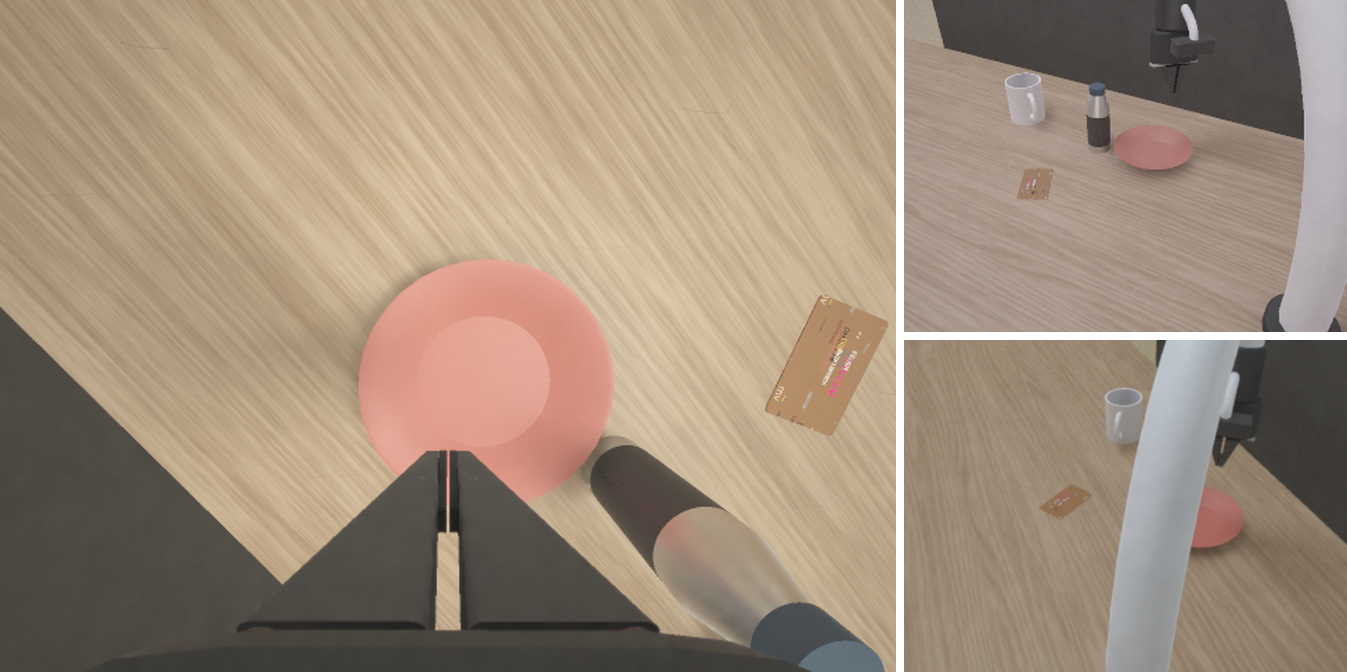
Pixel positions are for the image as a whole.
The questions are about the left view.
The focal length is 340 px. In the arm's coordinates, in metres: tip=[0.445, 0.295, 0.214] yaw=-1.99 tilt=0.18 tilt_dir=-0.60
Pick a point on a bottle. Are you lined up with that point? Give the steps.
Bottle: at (717, 563)
Where the gripper would land: (441, 363)
Gap right in the picture ≈ 0.106 m
Gap up in the picture ≈ -0.061 m
Picture right, in the arm's axes = (cos(yaw), sin(yaw)) = (cos(-1.99), sin(-1.99)) = (-0.407, -0.913)
Picture up, in the arm's axes = (-sin(yaw), cos(yaw)) = (0.913, -0.407)
Move = gap right × picture right + gap up × picture up = 0.106 × (-0.407, -0.913) + (-0.061) × (0.913, -0.407) = (-0.099, -0.072) m
New position = tip + move = (0.445, 0.295) + (-0.099, -0.072) = (0.346, 0.223) m
Distance to move = √((-0.099)² + (-0.072)²) = 0.122 m
Lined up (within 0.02 m)? 0.122 ≥ 0.02, so no
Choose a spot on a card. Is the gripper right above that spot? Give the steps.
Card: at (826, 366)
Where the gripper would land: (441, 363)
Gap right in the picture ≈ 0.263 m
Gap up in the picture ≈ -0.005 m
Picture right, in the arm's axes = (cos(yaw), sin(yaw)) = (cos(-1.99), sin(-1.99)) = (-0.407, -0.913)
Picture up, in the arm's axes = (-sin(yaw), cos(yaw)) = (0.913, -0.407)
Move = gap right × picture right + gap up × picture up = 0.263 × (-0.407, -0.913) + (-0.005) × (0.913, -0.407) = (-0.112, -0.238) m
New position = tip + move = (0.445, 0.295) + (-0.112, -0.238) = (0.333, 0.057) m
Distance to move = √((-0.112)² + (-0.238)²) = 0.263 m
Lined up (within 0.02 m)? 0.263 ≥ 0.02, so no
